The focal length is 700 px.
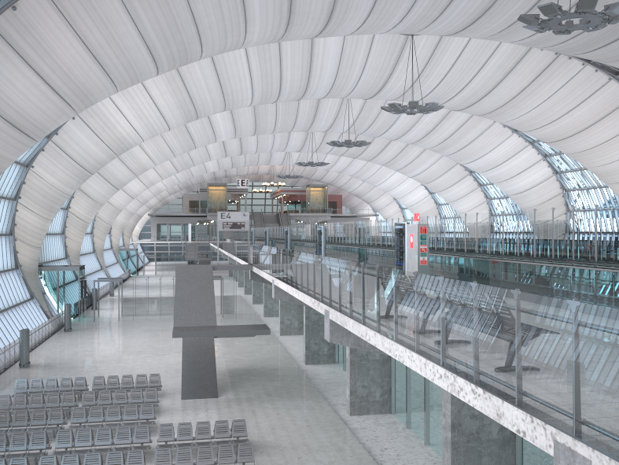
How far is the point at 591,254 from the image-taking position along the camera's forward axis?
629 inches

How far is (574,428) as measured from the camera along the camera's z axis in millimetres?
5310

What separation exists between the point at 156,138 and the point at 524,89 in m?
32.2

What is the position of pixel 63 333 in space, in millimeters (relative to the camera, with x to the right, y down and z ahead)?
(-16031, 6563, 46270)

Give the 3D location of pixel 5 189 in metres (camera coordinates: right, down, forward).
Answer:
(-18.01, -2.57, 42.22)

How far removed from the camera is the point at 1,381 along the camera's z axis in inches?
1234

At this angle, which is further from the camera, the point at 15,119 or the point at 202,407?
the point at 15,119

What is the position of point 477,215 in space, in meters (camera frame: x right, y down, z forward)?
(5.46, -0.56, 22.40)

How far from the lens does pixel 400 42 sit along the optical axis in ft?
148

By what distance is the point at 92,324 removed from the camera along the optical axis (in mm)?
50501

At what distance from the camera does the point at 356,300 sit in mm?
12390

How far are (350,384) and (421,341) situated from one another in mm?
16900

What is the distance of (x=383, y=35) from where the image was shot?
4449 centimetres

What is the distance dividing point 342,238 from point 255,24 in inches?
618

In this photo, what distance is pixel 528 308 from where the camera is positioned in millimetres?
6034

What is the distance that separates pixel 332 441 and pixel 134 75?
18.4 metres

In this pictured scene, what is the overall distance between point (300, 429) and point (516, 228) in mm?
9754

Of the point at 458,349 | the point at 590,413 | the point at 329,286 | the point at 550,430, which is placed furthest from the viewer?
the point at 329,286

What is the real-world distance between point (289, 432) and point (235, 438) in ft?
5.95

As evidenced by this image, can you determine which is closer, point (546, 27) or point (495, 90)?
point (546, 27)

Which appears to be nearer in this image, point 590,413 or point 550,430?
point 590,413

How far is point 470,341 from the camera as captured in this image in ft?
24.0

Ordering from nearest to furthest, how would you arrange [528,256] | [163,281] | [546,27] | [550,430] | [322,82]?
[550,430] → [528,256] → [546,27] → [322,82] → [163,281]
